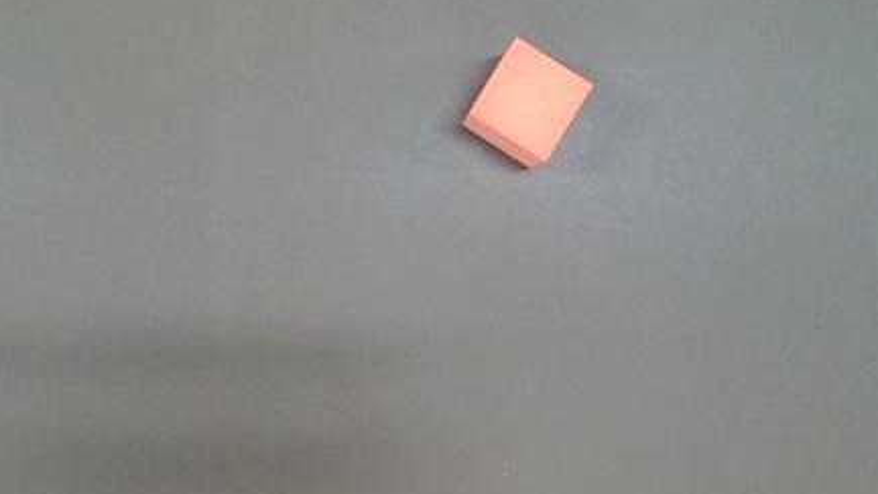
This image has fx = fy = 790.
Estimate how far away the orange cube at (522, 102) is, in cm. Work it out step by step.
Physical size ~ 6.3 cm
Edge pixels: (486, 80), (565, 129)
Size in pixels = sqrt((565 - 486)**2 + (129 - 80)**2) = 93 px
Depth = focal length * physical size / size in pixels = 790 * 6.3 / 93 = 53.5 cm
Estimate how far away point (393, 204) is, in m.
0.598
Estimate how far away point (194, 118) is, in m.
0.590
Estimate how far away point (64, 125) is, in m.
0.592
